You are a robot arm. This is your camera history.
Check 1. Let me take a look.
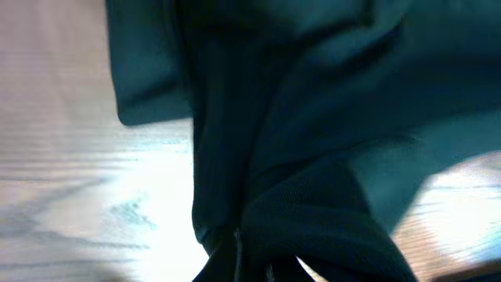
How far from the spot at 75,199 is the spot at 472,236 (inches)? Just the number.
19
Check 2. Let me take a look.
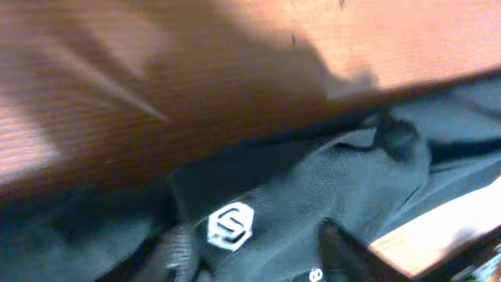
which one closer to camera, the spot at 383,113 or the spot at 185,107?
spot at 185,107
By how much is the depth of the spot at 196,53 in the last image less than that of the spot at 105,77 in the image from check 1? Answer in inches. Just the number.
4
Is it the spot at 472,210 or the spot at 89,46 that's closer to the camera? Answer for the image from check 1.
spot at 89,46
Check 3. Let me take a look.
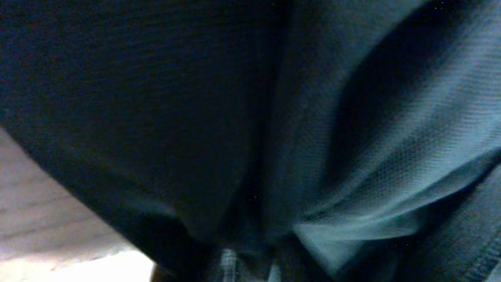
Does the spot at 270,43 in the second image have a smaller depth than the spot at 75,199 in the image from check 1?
Yes.
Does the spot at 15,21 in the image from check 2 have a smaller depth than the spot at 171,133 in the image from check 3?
No.
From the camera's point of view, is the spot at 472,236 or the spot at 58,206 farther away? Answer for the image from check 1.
spot at 472,236
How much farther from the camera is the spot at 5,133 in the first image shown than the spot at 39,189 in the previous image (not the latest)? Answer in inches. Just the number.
4
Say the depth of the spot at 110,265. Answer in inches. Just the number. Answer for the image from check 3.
3
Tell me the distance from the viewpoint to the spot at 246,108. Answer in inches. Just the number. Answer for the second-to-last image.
6
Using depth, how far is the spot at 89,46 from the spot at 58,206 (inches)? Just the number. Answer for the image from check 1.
6
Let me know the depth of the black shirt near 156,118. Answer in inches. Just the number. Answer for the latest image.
3
